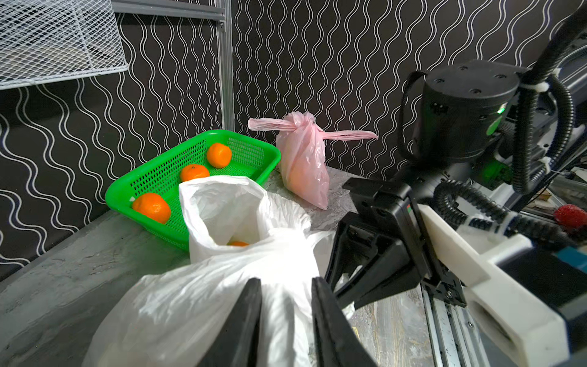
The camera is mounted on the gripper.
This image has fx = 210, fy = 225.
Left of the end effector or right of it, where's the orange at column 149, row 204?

Relative to my fingers, the orange at column 149, row 204 is on my left.

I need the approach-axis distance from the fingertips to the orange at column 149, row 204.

Looking down the gripper's axis, the fingertips are behind the orange at column 149, row 204 by 295 millimeters.

